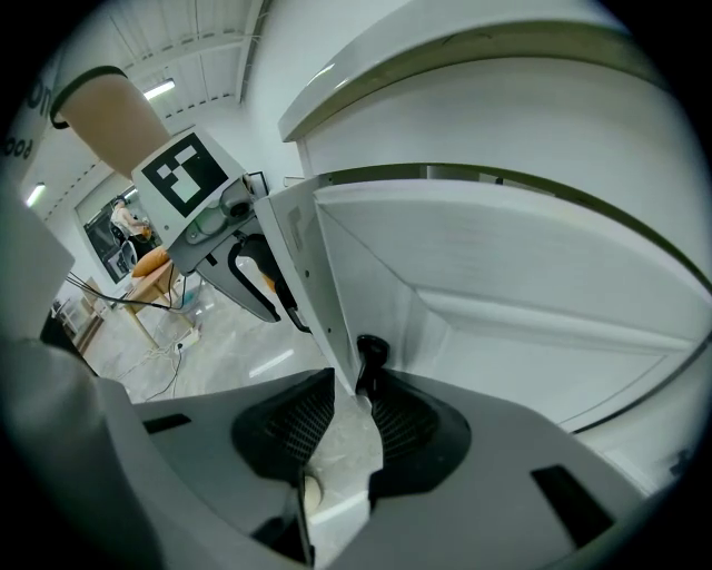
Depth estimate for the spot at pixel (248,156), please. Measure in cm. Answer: 246.0cm
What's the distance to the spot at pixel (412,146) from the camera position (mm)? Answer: 138mm
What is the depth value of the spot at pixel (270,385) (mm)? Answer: 73mm
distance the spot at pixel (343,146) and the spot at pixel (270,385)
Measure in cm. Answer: 29.9cm
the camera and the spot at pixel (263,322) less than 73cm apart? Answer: no
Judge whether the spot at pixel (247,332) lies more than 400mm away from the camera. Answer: yes
